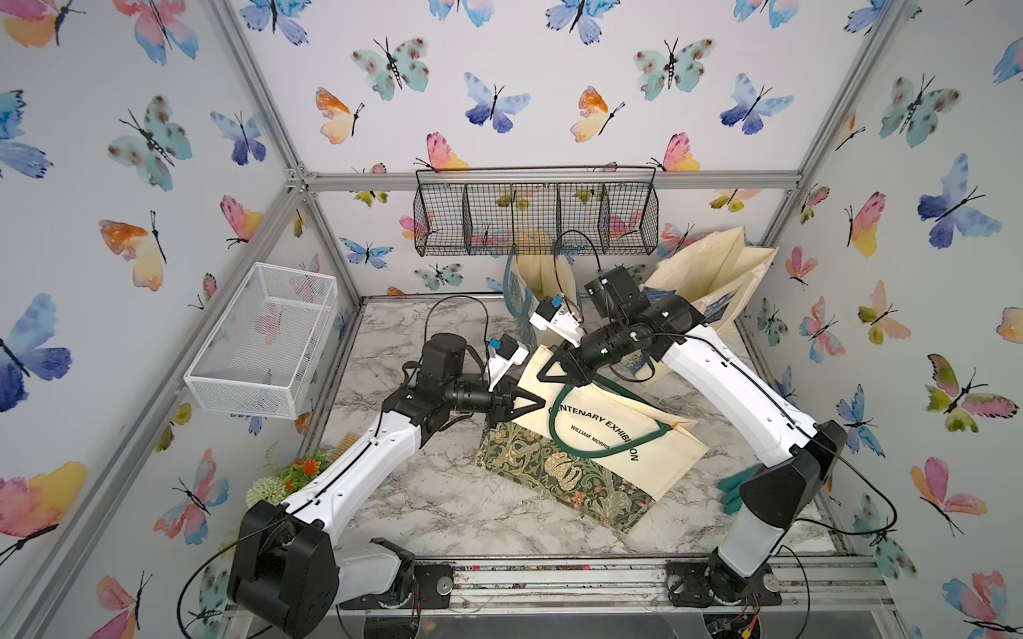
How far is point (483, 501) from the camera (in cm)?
85.8
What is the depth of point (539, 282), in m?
1.180
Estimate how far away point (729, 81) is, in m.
0.822
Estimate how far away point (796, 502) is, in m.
0.444
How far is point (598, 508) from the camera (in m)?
0.770
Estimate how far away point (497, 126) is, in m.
0.891
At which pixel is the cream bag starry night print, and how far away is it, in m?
(722, 263), 1.072 m
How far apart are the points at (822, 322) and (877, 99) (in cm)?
45.4
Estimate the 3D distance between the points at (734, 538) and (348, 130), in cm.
107.8
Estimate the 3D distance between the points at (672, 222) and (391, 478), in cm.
95.2
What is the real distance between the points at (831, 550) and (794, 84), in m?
0.946
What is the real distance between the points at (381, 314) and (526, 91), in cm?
72.4
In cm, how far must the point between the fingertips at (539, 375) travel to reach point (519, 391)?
5.4
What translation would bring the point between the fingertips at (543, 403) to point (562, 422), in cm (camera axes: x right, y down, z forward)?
3.5, 3.7, 1.9
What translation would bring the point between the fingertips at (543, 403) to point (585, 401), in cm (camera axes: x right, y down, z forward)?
7.0, -0.7, -2.7
